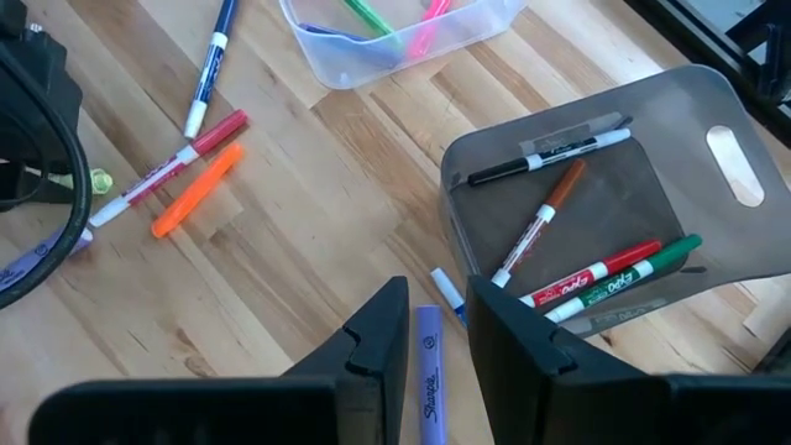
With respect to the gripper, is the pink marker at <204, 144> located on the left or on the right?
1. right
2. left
2. left
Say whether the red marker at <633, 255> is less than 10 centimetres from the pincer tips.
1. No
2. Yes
1. No
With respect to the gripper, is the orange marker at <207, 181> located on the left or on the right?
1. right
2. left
2. left
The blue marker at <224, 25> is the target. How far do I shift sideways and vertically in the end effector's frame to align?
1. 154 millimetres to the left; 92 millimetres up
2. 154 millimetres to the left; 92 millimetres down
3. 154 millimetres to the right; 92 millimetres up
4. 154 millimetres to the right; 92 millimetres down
1. 154 millimetres to the left; 92 millimetres up
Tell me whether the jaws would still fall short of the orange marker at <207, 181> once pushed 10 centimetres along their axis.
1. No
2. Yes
2. Yes
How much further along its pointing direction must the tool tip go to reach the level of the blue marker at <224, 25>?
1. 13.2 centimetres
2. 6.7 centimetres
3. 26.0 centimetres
3. 26.0 centimetres
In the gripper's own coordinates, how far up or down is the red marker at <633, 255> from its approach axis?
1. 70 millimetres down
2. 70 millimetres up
1. 70 millimetres down
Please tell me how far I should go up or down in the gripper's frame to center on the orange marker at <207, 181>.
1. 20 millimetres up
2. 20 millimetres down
2. 20 millimetres down
